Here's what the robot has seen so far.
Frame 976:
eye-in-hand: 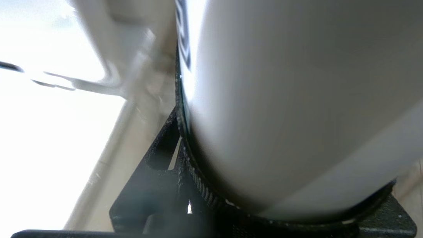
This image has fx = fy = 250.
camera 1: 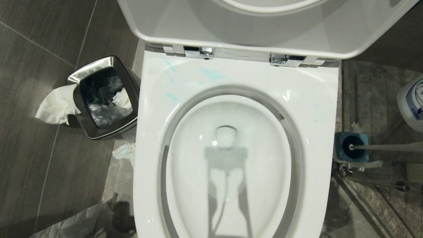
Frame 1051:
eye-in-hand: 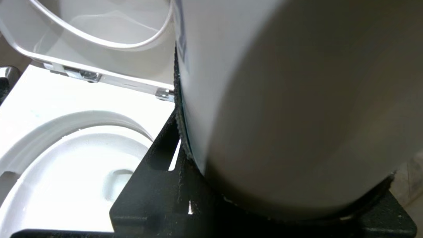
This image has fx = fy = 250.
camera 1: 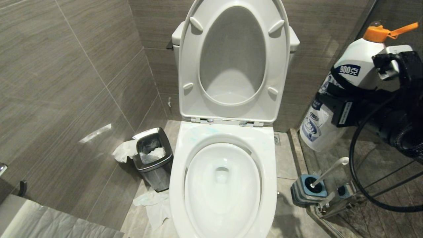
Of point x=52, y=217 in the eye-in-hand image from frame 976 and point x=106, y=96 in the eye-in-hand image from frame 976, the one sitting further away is point x=106, y=96 in the eye-in-hand image from frame 976.
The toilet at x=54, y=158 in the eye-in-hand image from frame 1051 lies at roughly fifty-two centimetres from the camera.
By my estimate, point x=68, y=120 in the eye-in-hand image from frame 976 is twenty-five centimetres from the camera.
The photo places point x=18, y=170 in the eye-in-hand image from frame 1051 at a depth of forty-seven centimetres.
